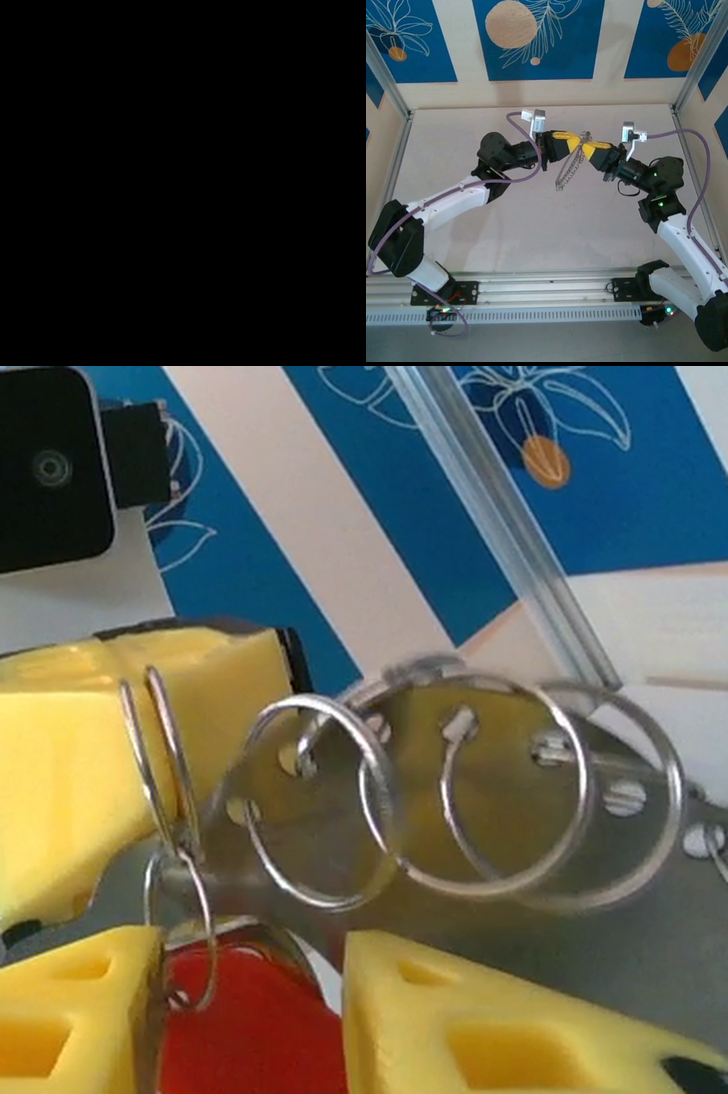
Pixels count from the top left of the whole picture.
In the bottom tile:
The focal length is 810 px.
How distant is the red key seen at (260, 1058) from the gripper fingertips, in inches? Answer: Distance is 0.4 inches.
